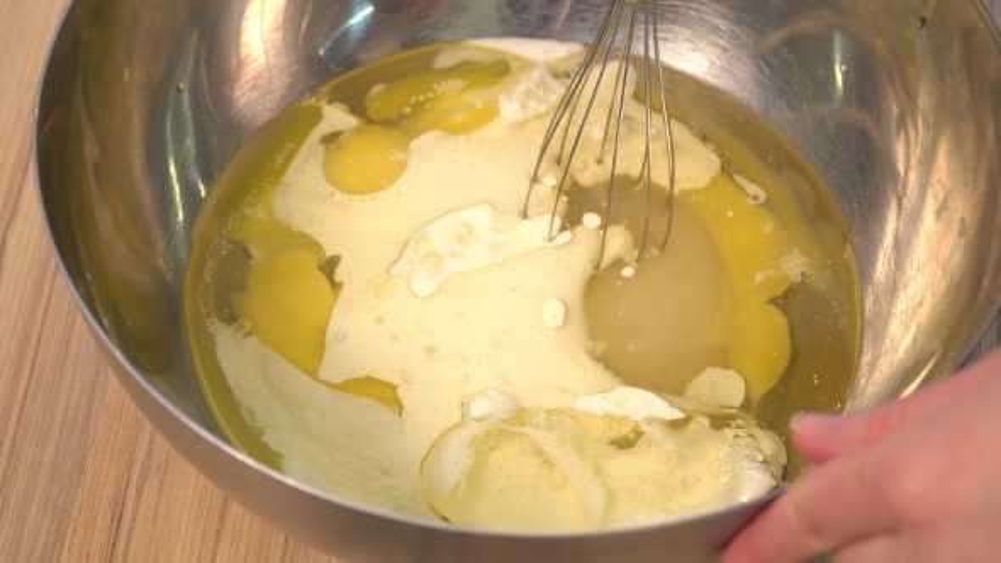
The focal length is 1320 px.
If you stretched a string from the surface at (297, 246) straight to the raw egg mixture near (491, 304), how long would it be? [mm] No need to be exact. Don't use digits. Answer: eighty-two millimetres
Tell me how far into the scene the raw egg mixture near (491, 304) sits, measured from the camera. [mm] No need to be exact. Don't use digits. Answer: five hundred sixteen millimetres
In three-dimensional space, how far apart are the surface at (477, 194) and the surface at (501, 407)? [mm] No need to be exact. Don't use digits. Answer: one hundred millimetres
In this photo, does the surface at (477, 194) lie less than 900 millimetres from the point the shot was taken from? Reply YES or NO. Answer: YES
From the viewpoint of this shot, is the surface at (297, 246) under 800 millimetres away? Reply YES or NO. Answer: YES
